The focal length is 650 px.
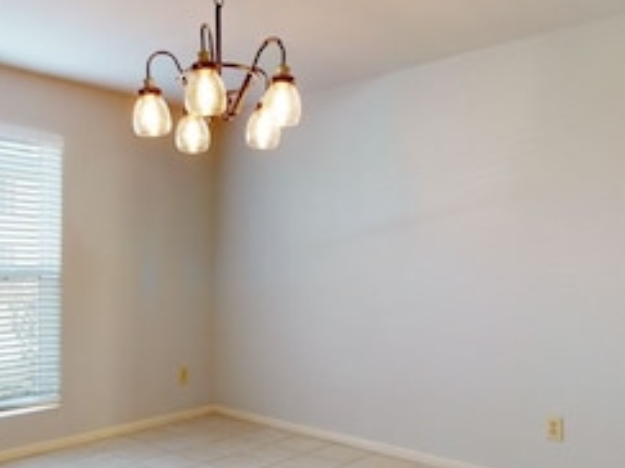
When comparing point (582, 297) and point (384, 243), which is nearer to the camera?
point (582, 297)

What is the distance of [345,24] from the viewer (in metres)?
3.28

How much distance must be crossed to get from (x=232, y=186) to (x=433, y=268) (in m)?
1.69

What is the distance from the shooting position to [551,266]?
3.52 m

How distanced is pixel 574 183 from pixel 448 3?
1.09m

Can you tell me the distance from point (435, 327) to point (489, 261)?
491 mm

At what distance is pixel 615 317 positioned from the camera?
132 inches

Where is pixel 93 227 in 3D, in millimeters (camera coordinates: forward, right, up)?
(4104, -1450, 40)

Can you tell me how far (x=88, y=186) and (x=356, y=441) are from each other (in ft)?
7.72

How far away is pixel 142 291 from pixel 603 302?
2741 millimetres

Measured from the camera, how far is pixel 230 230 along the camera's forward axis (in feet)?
15.9

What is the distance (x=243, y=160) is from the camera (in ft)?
15.7

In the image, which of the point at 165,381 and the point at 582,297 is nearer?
the point at 582,297

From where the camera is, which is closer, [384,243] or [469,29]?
[469,29]

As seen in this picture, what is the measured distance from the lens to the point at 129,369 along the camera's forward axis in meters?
4.28

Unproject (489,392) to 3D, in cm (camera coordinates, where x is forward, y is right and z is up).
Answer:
(367, 91, -86)

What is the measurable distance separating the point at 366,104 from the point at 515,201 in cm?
111

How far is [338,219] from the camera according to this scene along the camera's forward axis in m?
4.29

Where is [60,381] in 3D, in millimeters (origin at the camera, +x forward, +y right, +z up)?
(3865, -1598, -930)

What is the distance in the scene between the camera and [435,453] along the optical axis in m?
3.84

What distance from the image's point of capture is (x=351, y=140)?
14.0ft
